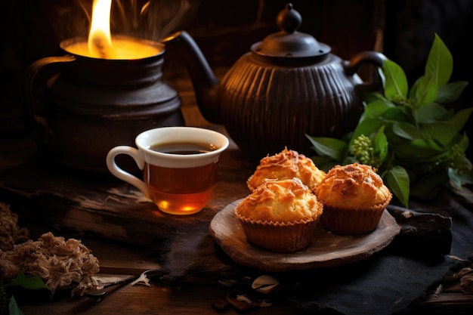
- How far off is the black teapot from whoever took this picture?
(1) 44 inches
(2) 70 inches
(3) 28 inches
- (1)
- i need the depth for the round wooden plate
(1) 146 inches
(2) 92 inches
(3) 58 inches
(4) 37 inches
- (4)
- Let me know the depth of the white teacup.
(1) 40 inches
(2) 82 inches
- (1)
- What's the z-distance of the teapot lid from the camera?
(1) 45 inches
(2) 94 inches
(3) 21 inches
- (1)
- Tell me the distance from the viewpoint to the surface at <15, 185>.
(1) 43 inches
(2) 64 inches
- (1)
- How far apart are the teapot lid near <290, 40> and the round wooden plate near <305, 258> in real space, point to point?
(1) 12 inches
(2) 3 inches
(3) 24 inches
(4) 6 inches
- (1)
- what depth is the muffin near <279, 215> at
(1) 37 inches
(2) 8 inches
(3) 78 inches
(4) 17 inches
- (1)
